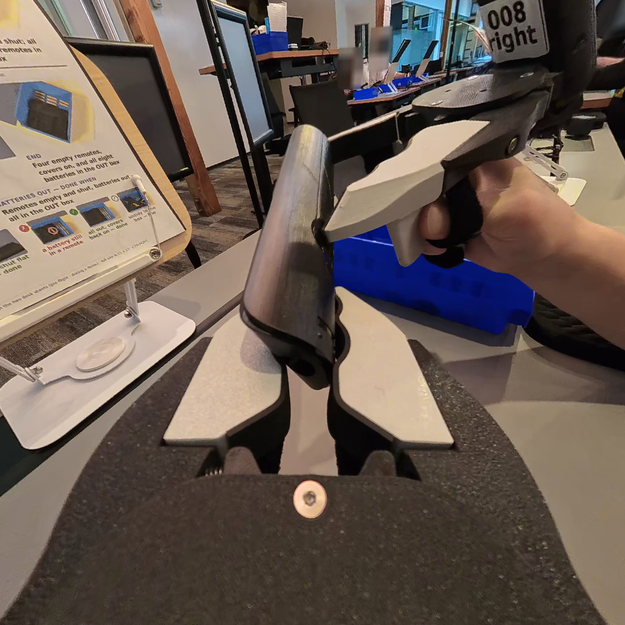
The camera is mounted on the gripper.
Is the point at (97, 217) farther from the camera than the point at (171, 86), or is it the other way around? -> the point at (171, 86)
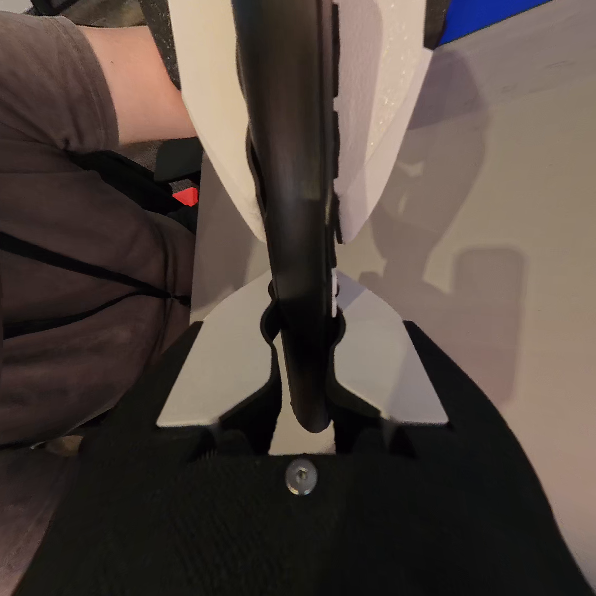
Is the point at (289, 407) farther from the camera than the point at (230, 420), or is it the other way around? -> the point at (289, 407)
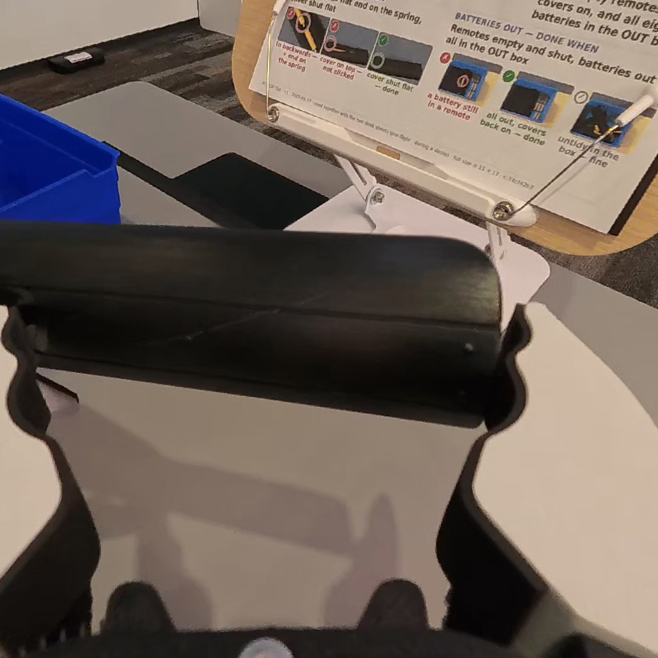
Is the point at (232, 201) farther from the camera than the point at (192, 438), or is it the other way around? -> the point at (232, 201)
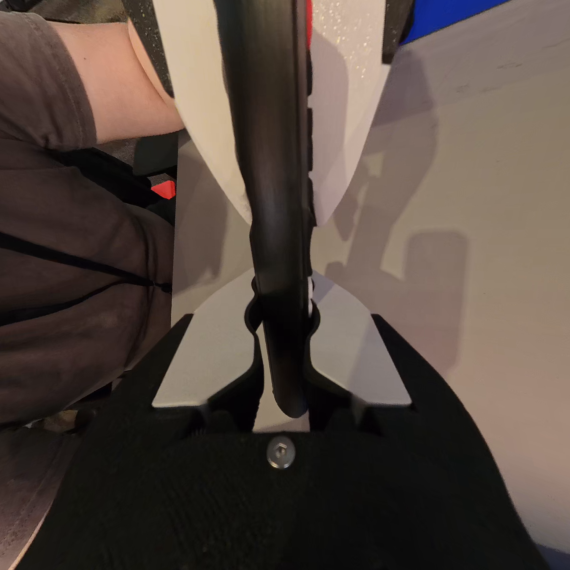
Is the point at (512, 203) farther from the camera than the point at (176, 235), or is it the other way around? -> the point at (176, 235)
